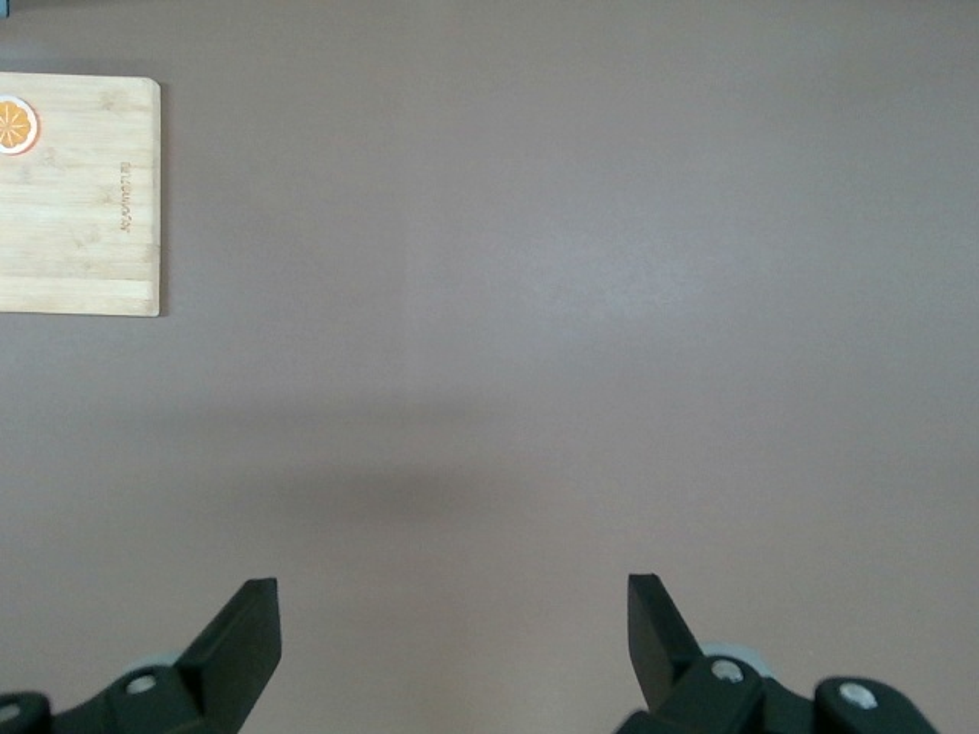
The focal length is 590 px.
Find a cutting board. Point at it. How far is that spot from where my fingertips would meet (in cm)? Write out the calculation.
Where the fingertips would meet: at (454, 584), depth ≈ 16.4 cm
Cutting board: at (80, 136), depth ≈ 59.0 cm
Ahead = object depth − fingertip depth = 59.0 − 16.4 = 42.6 cm
Right of the fingertips ≈ -40.5 cm
Down from the fingertips ≈ -29.4 cm
Distance = √(ahead² + right² + down²) = √(42.6² + (-40.5)² + (-29.4)²) = 65.7 cm
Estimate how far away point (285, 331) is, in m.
0.61
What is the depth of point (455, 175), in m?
0.60
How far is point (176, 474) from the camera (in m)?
0.63
